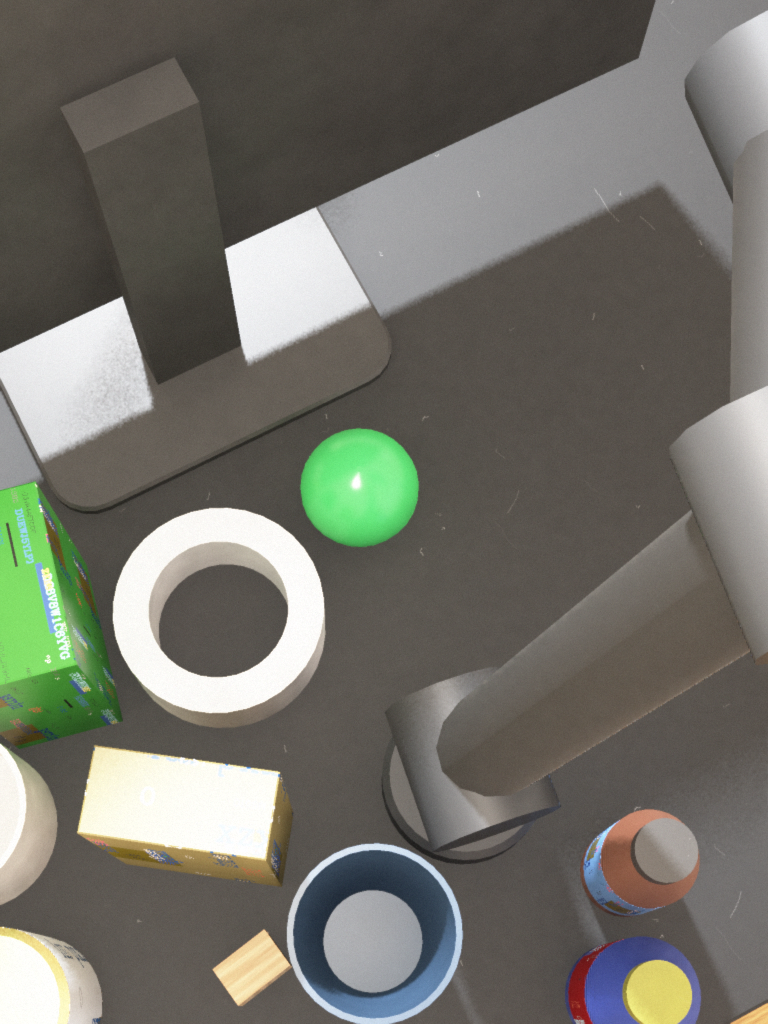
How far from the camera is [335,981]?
84.3 cm

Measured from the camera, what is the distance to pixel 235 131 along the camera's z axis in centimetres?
79.3

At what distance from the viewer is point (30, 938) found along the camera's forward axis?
76.5cm

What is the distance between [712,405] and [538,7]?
26.5 cm

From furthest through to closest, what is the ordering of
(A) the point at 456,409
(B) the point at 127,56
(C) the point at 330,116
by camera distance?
(A) the point at 456,409 > (C) the point at 330,116 > (B) the point at 127,56

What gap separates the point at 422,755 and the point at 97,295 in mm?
306

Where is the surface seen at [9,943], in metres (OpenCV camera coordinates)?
(-0.177, 0.204, 0.762)

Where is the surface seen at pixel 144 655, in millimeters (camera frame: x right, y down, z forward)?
(-129, 77, 866)

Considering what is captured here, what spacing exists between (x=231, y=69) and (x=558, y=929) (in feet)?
1.570

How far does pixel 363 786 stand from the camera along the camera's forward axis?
35.25 inches

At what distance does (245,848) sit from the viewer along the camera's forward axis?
28.51 inches

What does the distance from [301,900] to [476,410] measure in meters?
0.321

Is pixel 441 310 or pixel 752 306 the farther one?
pixel 441 310

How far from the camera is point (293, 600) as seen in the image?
2.876 feet

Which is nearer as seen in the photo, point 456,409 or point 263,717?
point 263,717

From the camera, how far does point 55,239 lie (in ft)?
2.629

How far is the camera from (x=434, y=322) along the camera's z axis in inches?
38.51
